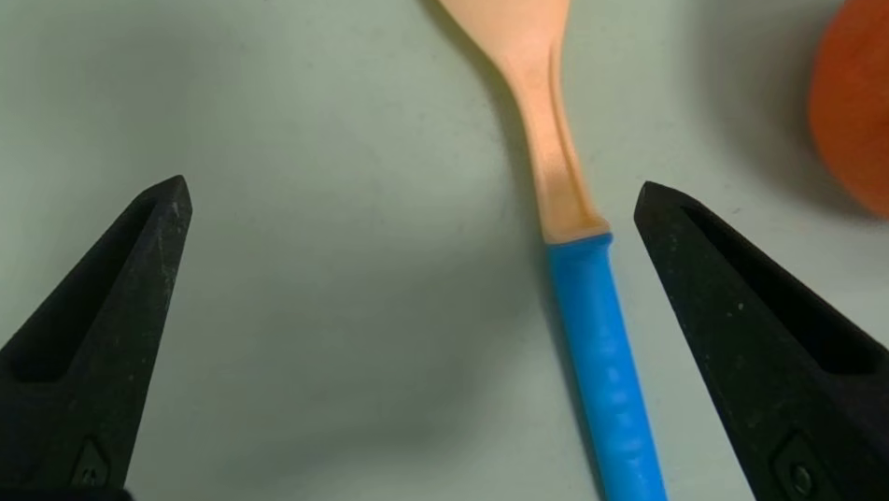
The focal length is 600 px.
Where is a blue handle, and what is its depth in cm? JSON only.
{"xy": [579, 260], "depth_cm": 14.8}
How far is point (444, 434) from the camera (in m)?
0.16
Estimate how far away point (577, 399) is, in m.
0.16
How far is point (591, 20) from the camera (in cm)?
16.5
